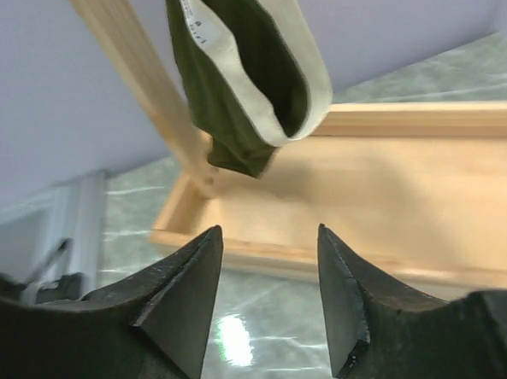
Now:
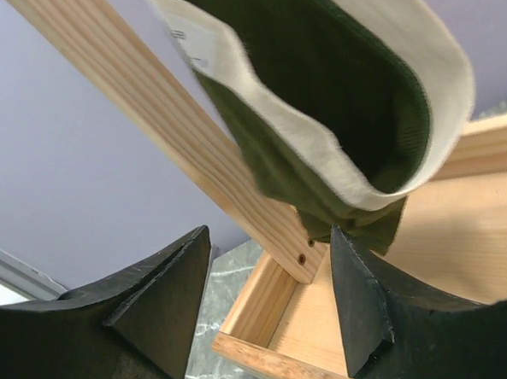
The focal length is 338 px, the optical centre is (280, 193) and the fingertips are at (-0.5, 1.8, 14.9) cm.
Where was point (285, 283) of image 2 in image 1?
[195, 198]
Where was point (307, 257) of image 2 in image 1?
[213, 180]
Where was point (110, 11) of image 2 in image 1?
out of view
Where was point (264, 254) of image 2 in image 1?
[183, 176]
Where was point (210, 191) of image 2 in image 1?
[160, 125]
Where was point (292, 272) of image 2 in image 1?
[203, 191]
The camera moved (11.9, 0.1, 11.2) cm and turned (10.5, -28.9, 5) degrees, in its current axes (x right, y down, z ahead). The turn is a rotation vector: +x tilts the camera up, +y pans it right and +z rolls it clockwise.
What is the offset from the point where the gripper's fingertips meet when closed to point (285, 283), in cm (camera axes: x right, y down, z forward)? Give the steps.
Match in image 1: (195, 198)
Lens distortion: small
With the camera's turn undone = (195, 198) rotated by (-10.5, 28.9, -5) degrees = (373, 262)
Shift in x = 373 - 285 = 88 px
Pixels from centre = 373 - 280 = 93 px
Depth = (focal length · move right - pixels from centre · move ahead) / shift = (338 · 11.9 - 93 · 11.2) / 88 = (4022.2 - 1041.6) / 88 = 2980.6 / 88 = 33.9 cm
Right of the camera = (x - centre x) · depth / focal length = (285 - 280) · 33.9 / 338 = 0.5 cm
Down from the camera = (y - centre y) · depth / focal length = (283 - 193) · 33.9 / 338 = 9.0 cm
From the fingertips = (right, down, depth) - fingertips = (0.5, 9.0, 33.9) - (-0.5, 1.8, 14.9) = (1.0, 7.2, 19.0) cm
Between the fingers? no
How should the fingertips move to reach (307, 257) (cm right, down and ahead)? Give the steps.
Match in image 1: (213, 180)
Lens distortion: small
With the camera's turn undone = (213, 180) rotated by (-10.5, 28.9, -5) degrees = (390, 242)
Shift in x = 390 - 307 = 83 px
Pixels from centre = 390 - 280 = 110 px
Depth = (focal length · move right - pixels from centre · move ahead) / shift = (338 · 11.9 - 110 · 11.2) / 83 = (4022.2 - 1232) / 83 = 2790.2 / 83 = 33.6 cm
Right of the camera = (x - centre x) · depth / focal length = (307 - 280) · 33.6 / 338 = 2.7 cm
Down from the camera = (y - centre y) · depth / focal length = (257 - 193) · 33.6 / 338 = 6.4 cm
From the fingertips = (right, down, depth) - fingertips = (2.7, 6.4, 33.6) - (-0.5, 1.8, 14.9) = (3.2, 4.6, 18.7) cm
Between the fingers? no
